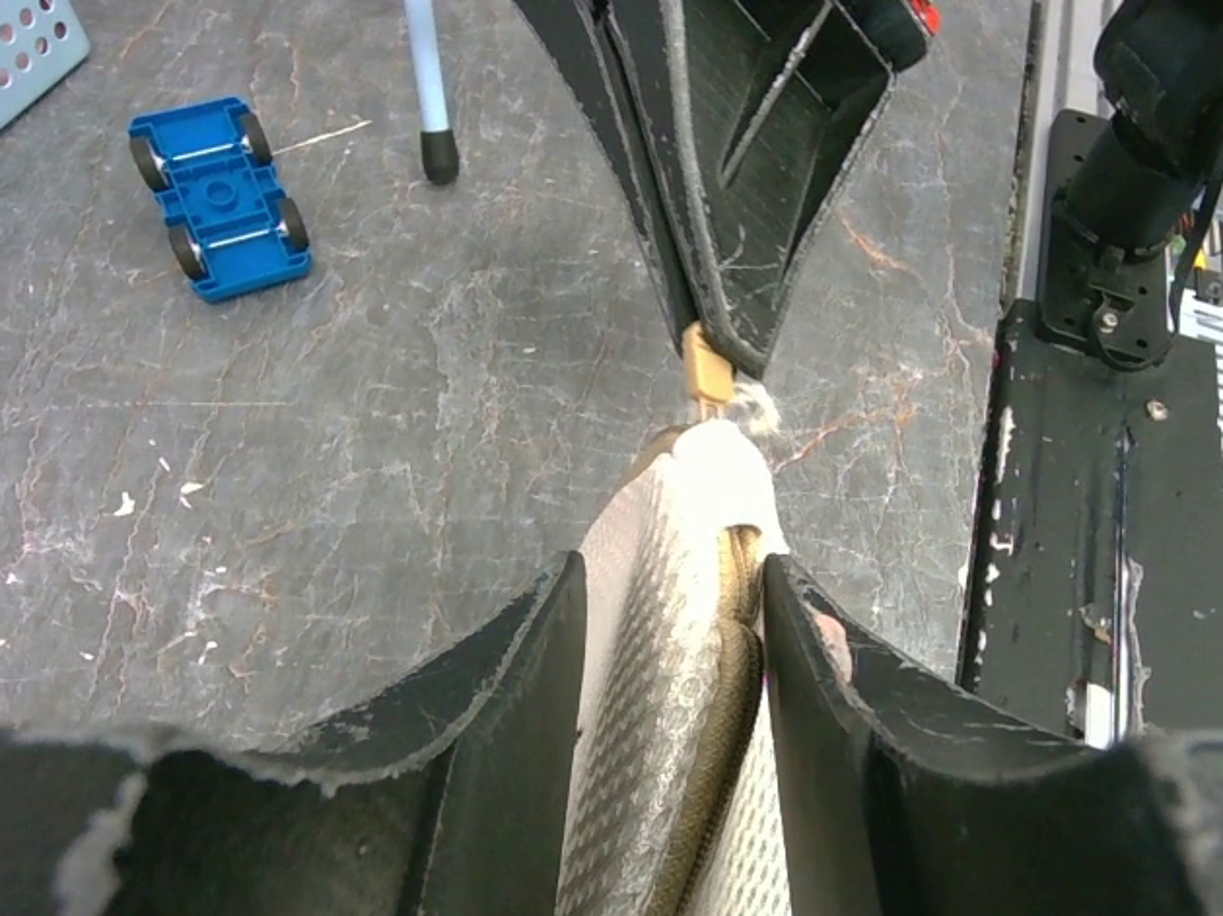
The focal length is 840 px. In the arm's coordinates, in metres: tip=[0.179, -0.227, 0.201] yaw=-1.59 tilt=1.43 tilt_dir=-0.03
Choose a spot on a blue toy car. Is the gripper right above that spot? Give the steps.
Blue toy car: pixel (220, 199)
Where the gripper would land: (673, 574)
Offset right in the picture ≈ -0.209 m
Offset up in the picture ≈ 0.259 m
Picture right, in the arm's axes = (cos(yaw), sin(yaw)) = (cos(-1.59), sin(-1.59)) = (-0.019, -1.000)
Picture up, in the arm's axes = (-sin(yaw), cos(yaw)) = (1.000, -0.019)
Move = offset right × picture right + offset up × picture up = -0.209 × (-0.019, -1.000) + 0.259 × (1.000, -0.019) = (0.263, 0.204) m
Goal = tip + move = (0.179, -0.227) + (0.263, 0.204) = (0.442, -0.023) m
Distance to move = √(0.263² + 0.204²) = 0.333 m
Lined up (within 0.02 m)? 0.333 ≥ 0.02, so no
